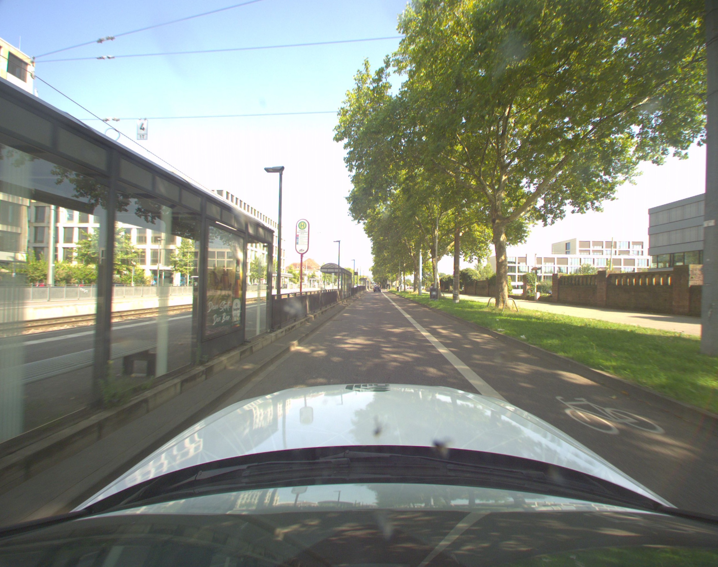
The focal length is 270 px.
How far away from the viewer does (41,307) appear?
37.7 feet

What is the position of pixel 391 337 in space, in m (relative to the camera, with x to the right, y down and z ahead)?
(0.80, 1.62, 7.90)

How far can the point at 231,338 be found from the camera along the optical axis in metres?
4.88

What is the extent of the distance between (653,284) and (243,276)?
70.0ft

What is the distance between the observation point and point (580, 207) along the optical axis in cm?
1771

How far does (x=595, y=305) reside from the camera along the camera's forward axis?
18824mm

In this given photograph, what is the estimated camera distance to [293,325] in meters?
8.27

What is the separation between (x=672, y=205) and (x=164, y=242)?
3481 inches

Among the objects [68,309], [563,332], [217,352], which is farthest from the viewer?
[68,309]

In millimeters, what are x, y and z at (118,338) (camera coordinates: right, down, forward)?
(-5114, 1162, 5606)

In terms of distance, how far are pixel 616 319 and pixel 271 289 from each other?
14.7 meters

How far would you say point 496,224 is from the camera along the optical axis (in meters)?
14.9

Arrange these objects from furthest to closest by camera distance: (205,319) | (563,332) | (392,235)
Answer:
(392,235) > (205,319) > (563,332)

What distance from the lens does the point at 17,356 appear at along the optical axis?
13.7 ft

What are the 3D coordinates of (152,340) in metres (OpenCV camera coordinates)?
(-4.34, 1.18, 5.51)

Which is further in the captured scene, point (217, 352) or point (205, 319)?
point (205, 319)

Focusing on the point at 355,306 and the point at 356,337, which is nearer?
the point at 356,337

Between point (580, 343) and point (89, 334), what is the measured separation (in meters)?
10.9

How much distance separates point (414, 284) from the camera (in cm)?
4427

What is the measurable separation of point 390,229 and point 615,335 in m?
25.4

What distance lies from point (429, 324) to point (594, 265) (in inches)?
3608

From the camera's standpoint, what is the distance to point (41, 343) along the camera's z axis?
194 inches

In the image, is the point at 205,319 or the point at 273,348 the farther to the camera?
the point at 205,319
